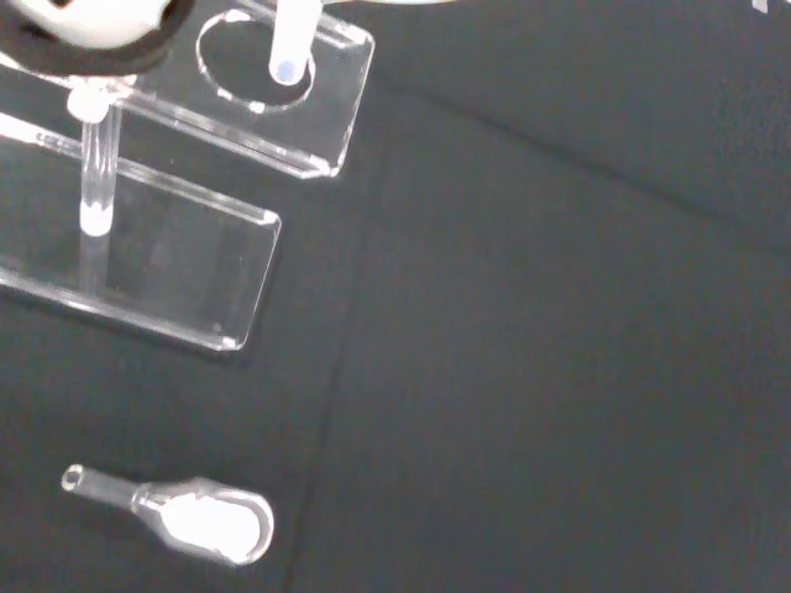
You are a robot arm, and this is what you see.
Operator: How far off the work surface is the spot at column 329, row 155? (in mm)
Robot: 163
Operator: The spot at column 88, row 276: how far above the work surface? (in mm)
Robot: 0
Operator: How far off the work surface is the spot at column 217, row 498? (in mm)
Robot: 20
